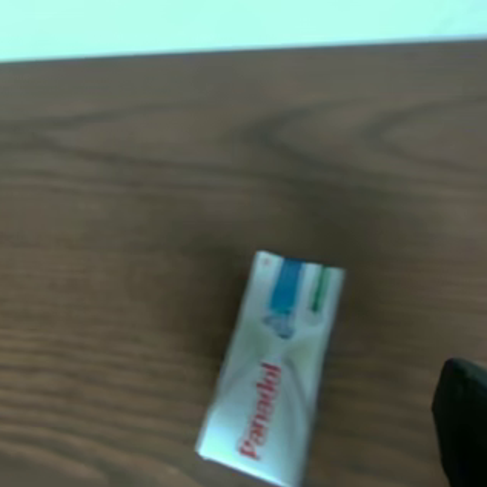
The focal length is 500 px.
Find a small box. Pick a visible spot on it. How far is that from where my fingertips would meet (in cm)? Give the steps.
Where the fingertips would meet: pixel (181, 389), depth ≈ 9.5 cm
Small box: pixel (255, 432), depth ≈ 25.2 cm
Ahead = object depth − fingertip depth = 25.2 − 9.5 = 15.7 cm
Right of the fingertips ≈ 3.6 cm
Down from the fingertips ≈ 7.7 cm
Distance = √(ahead² + right² + down²) = √(15.7² + 3.6² + 7.7²) = 17.9 cm
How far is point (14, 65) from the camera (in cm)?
50.5
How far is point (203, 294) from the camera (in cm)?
33.1
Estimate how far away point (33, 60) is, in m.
0.502
